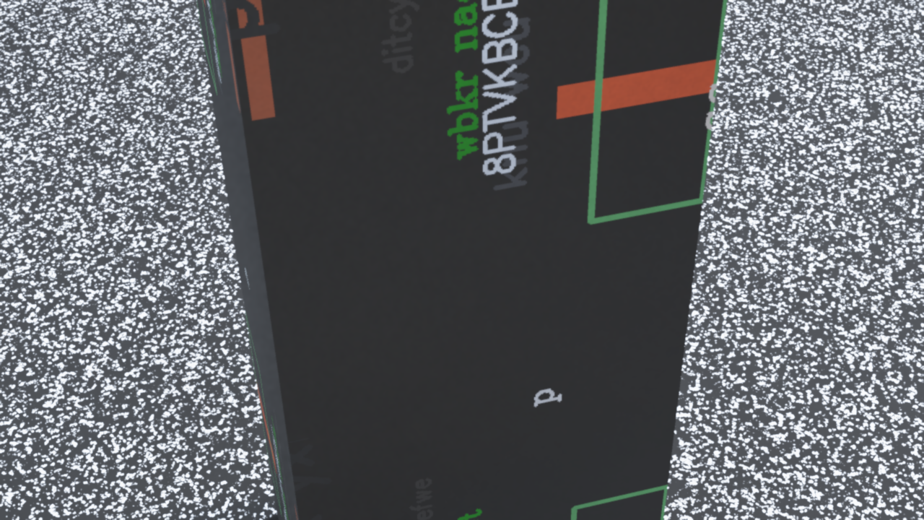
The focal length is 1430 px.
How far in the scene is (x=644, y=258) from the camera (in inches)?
9.41

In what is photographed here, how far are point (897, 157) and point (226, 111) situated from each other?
0.30m

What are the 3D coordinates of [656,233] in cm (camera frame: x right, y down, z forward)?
(3.2, -0.4, 23.6)

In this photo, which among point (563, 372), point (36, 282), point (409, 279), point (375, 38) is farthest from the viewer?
point (36, 282)

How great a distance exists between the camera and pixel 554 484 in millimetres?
271

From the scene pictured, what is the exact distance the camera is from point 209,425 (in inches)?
15.40

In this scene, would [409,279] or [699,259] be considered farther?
[699,259]

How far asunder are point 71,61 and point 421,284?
33.8 centimetres

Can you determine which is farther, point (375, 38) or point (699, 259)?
point (699, 259)

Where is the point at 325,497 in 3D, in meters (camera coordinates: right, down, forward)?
(-0.024, 0.042, 0.256)

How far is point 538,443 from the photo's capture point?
0.860 feet

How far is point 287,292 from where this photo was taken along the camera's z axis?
223 mm

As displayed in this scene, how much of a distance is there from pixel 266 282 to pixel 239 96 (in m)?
0.03

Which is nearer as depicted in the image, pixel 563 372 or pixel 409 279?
pixel 409 279

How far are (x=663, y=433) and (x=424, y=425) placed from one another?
4.9 cm

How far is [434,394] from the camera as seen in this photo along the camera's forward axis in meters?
0.25

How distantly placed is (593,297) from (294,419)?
54 millimetres

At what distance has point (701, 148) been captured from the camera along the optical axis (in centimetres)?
22.6

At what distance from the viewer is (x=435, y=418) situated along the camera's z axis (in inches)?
9.86

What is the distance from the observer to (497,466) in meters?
0.26

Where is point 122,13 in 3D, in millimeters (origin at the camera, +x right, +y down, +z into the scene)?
(-131, -95, 553)

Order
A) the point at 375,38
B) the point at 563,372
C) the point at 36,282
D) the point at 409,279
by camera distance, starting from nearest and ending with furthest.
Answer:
1. the point at 375,38
2. the point at 409,279
3. the point at 563,372
4. the point at 36,282

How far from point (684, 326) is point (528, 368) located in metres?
0.03
